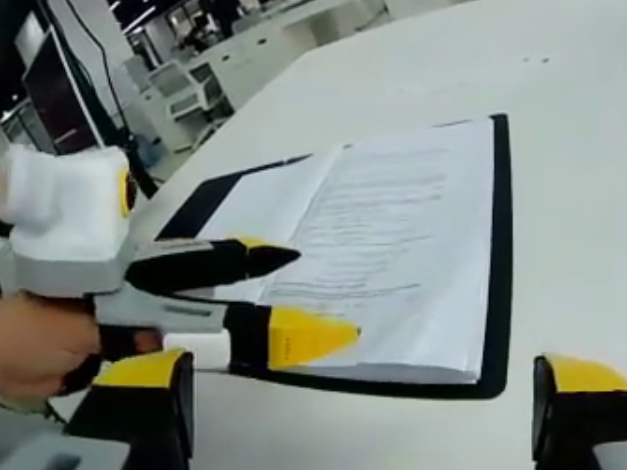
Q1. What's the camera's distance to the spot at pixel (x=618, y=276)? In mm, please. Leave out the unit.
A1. 193

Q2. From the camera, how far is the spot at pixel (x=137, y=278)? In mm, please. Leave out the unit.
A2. 224

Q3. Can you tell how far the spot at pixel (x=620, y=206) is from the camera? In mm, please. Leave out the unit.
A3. 225

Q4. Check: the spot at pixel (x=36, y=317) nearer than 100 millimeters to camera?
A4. no

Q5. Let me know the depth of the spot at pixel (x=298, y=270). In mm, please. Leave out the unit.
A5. 339

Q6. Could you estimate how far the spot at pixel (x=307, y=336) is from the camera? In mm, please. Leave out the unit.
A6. 198

